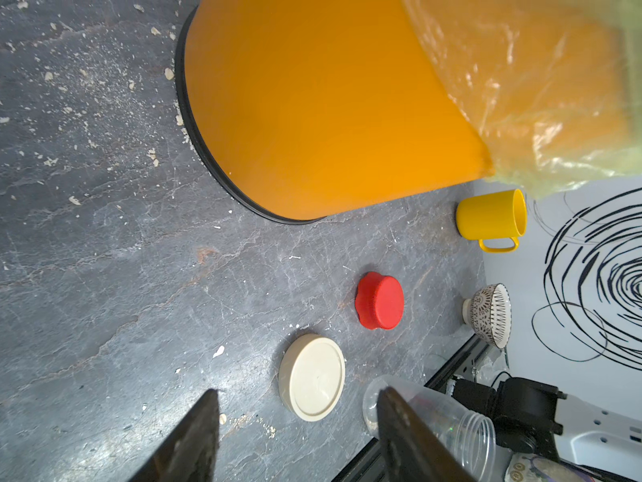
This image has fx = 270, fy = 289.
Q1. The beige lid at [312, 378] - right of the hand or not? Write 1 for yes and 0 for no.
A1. 1

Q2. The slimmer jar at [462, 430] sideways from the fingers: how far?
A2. right by 16.8cm

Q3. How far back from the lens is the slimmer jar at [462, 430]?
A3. approximately 27.6cm

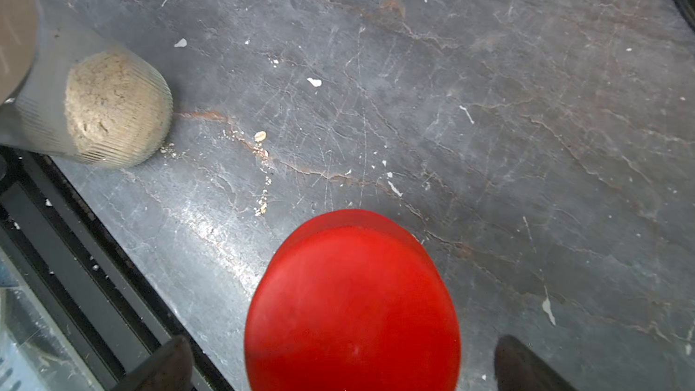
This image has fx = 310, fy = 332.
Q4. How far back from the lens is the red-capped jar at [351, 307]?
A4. approximately 8.3cm

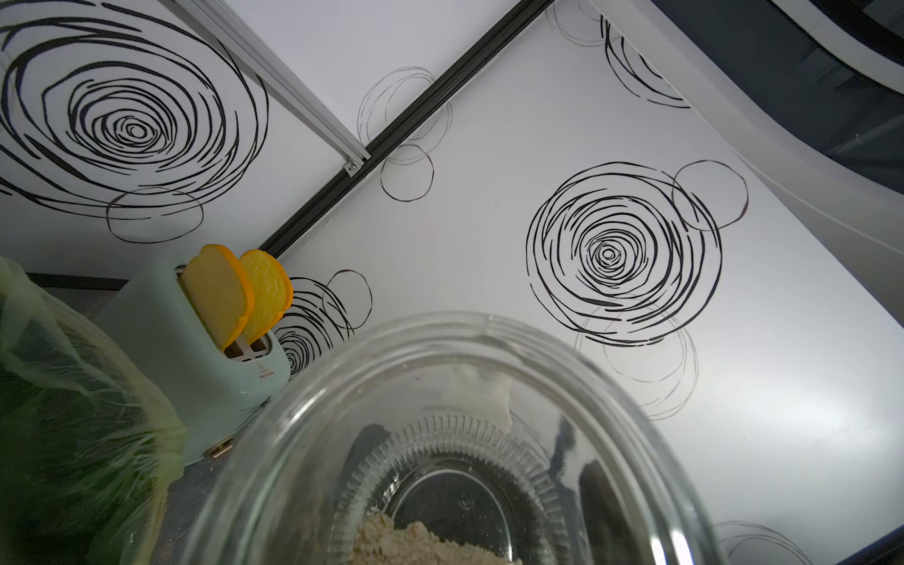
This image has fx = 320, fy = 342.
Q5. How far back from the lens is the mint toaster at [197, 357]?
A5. approximately 37.5cm

